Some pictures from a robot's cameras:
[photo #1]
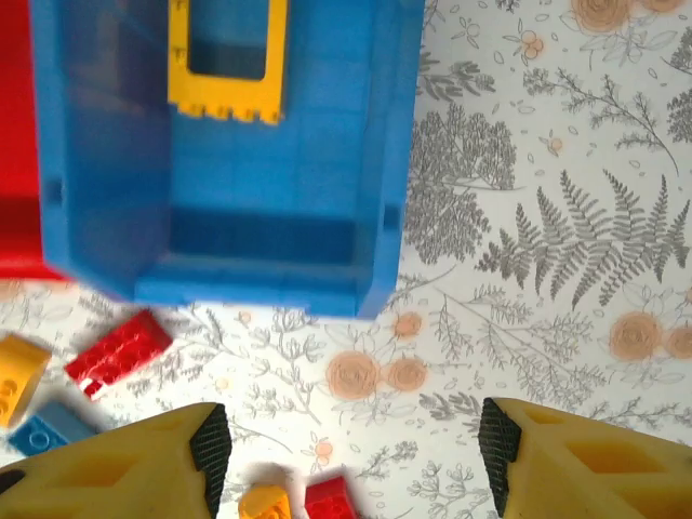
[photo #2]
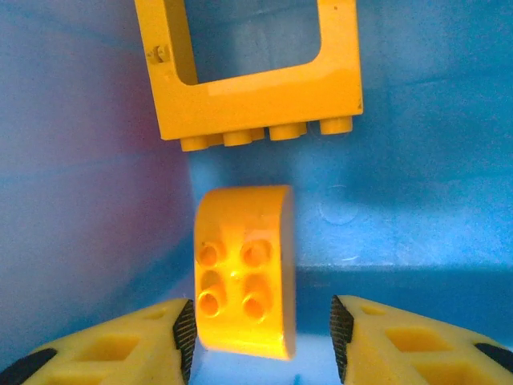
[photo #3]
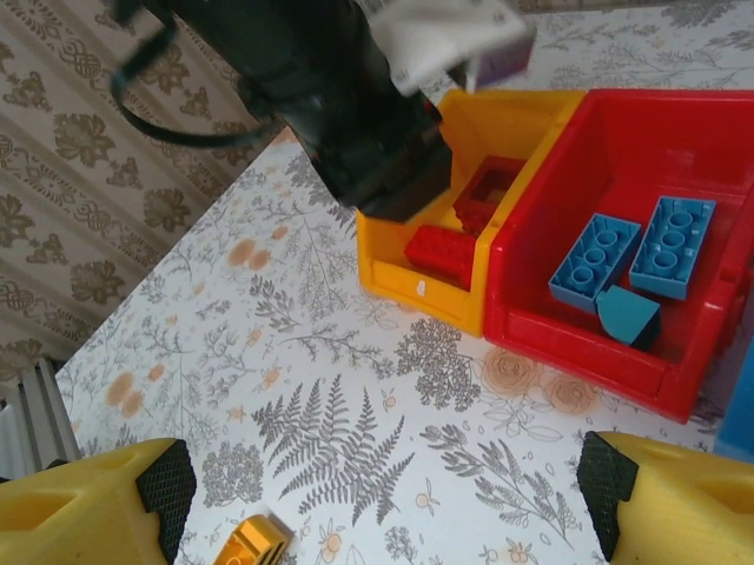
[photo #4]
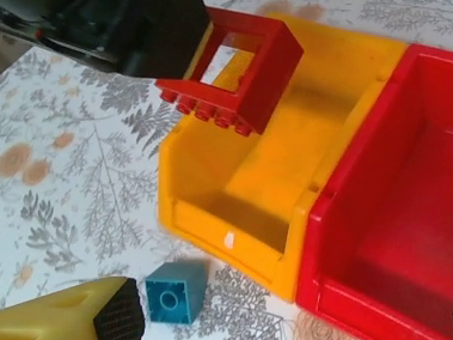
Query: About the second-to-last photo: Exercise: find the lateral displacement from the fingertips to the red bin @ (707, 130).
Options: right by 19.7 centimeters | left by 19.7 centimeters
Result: right by 19.7 centimeters
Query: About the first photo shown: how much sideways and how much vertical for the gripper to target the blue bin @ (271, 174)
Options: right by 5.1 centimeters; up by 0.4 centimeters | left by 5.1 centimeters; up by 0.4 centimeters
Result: left by 5.1 centimeters; up by 0.4 centimeters
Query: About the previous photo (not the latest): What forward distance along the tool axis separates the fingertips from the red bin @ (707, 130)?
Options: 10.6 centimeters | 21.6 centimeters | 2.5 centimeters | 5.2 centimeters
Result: 21.6 centimeters
